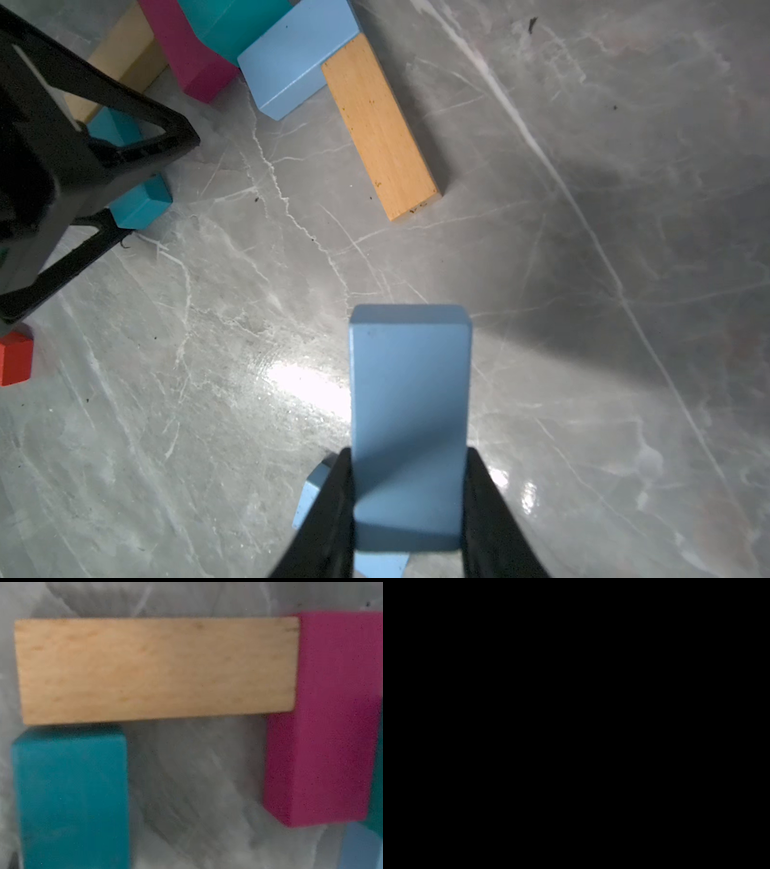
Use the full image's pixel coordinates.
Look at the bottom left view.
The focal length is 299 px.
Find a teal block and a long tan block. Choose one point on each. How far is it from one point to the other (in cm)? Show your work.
Teal block: pixel (73, 835), depth ~ 7.7 cm
Long tan block: pixel (157, 669), depth ~ 7.4 cm
Difference in the image plane ~ 4.5 cm
Depth difference = 7.7 - 7.4 = 0.3 cm
Distance = sqrt(difference in the image plane**2 + depth difference**2) = sqrt(4.5**2 + 0.3**2) = 4.5 cm
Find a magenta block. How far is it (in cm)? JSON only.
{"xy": [328, 685], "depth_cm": 8.1}
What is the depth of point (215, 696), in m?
0.077
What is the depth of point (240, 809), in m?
0.101
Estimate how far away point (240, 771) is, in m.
0.098
